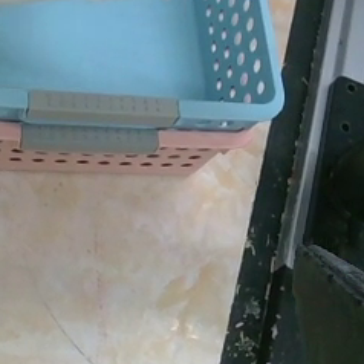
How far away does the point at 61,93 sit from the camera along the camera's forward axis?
0.30m

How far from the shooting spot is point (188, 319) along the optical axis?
405 mm

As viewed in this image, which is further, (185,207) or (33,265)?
(185,207)

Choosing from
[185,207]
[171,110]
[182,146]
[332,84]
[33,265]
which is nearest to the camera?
[171,110]

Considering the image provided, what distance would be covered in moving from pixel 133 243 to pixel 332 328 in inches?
11.52

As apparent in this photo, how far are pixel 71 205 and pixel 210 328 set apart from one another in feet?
0.41

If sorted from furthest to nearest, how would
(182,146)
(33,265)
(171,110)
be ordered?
(33,265), (182,146), (171,110)

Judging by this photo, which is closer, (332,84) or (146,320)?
(146,320)

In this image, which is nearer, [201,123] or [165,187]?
[201,123]

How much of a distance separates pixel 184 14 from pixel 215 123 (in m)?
0.16

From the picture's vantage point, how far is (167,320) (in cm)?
39.9

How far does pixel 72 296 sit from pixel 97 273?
23mm

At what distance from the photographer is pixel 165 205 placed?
0.43m

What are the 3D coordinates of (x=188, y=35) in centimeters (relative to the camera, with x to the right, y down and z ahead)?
(0.4, -10.9, 45.0)

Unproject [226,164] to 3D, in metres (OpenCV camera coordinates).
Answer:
(0.033, -0.013, 0.460)

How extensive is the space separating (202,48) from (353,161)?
136 mm

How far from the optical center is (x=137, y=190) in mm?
426

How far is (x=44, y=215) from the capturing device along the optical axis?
0.40 metres

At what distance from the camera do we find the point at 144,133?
1.129ft

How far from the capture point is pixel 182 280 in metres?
0.41

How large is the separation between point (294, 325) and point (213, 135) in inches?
6.40

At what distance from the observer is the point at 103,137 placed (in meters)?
0.34

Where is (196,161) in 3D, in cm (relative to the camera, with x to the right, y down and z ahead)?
(0.9, -1.4, 41.4)
